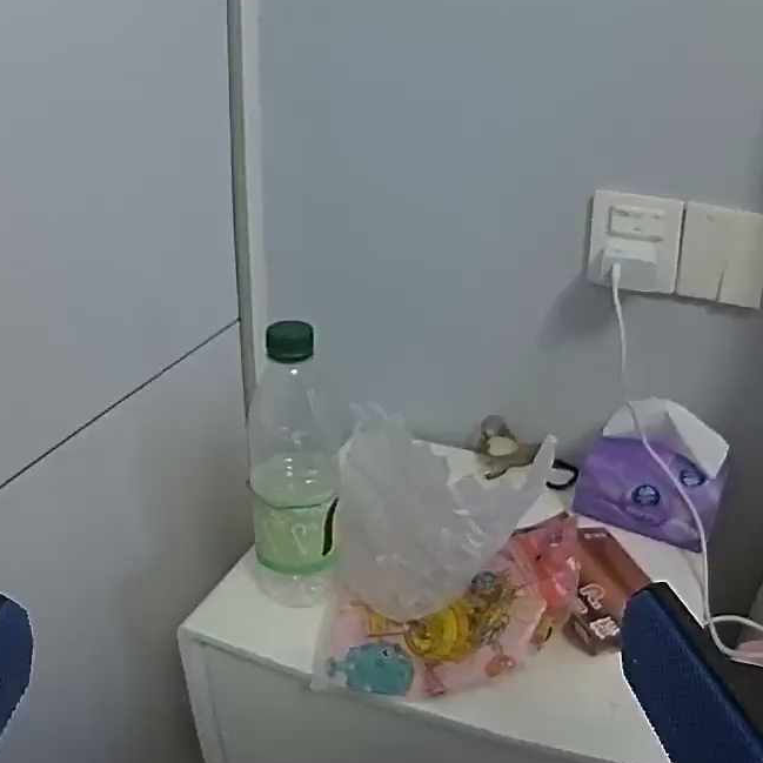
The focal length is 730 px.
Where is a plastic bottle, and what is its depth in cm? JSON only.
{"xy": [294, 439], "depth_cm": 48.3}
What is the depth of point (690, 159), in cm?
53.6
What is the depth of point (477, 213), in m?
0.643
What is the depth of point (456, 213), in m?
0.652
